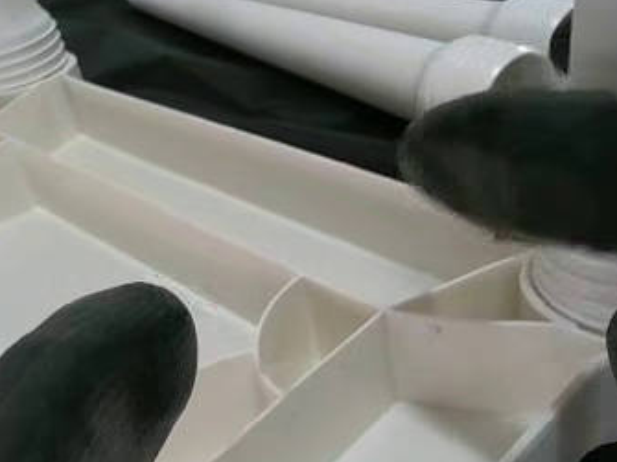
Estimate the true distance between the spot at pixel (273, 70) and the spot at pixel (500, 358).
About 25.8 cm apart.
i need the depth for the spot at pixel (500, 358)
It's 17.8 cm away.
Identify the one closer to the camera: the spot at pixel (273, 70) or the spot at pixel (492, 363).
That would be the spot at pixel (492, 363).
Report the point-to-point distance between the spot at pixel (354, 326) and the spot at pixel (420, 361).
It comes to 2.2 cm.
